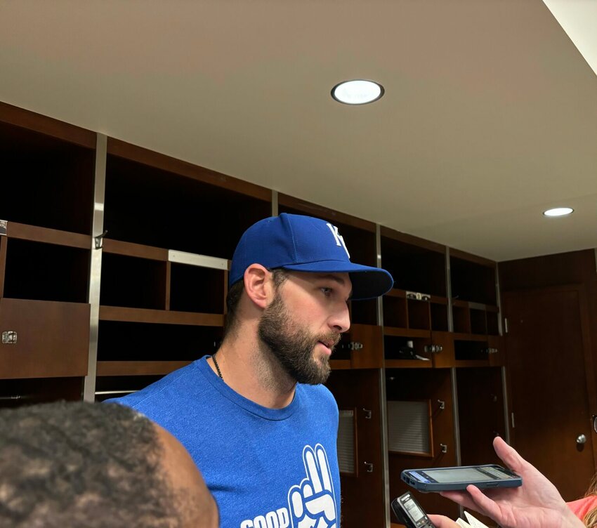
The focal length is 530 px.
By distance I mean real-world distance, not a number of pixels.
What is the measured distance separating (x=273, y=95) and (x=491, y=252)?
95.1 inches

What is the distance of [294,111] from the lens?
1.42 metres

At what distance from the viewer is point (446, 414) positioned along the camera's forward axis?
9.94 feet

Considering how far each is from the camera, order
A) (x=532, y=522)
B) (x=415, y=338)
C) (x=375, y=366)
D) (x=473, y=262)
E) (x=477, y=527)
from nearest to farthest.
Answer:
(x=532, y=522)
(x=477, y=527)
(x=375, y=366)
(x=415, y=338)
(x=473, y=262)

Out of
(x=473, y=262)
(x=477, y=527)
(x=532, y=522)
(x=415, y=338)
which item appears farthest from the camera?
(x=473, y=262)

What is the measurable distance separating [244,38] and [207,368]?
0.66 metres

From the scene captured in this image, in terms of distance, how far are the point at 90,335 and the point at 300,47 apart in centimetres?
92

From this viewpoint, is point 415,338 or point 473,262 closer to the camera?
point 415,338

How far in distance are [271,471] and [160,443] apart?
71 centimetres

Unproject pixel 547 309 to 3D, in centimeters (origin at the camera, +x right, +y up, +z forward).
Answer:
(158, -29, 337)

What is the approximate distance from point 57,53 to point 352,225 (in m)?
1.56

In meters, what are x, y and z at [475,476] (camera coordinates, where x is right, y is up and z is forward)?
(0.34, -0.41, 1.02)

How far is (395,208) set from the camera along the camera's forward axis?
2.36 m

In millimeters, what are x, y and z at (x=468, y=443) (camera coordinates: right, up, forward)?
(1108, -1172, 3463)

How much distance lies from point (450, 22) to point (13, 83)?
1002 mm

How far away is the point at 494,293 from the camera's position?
357cm

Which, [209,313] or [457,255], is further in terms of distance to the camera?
[457,255]

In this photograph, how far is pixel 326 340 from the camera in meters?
1.02

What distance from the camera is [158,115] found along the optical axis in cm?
144

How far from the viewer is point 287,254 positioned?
1.00 meters

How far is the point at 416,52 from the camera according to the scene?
1.14 meters

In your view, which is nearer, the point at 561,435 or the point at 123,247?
the point at 123,247

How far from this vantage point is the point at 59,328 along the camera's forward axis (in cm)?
136
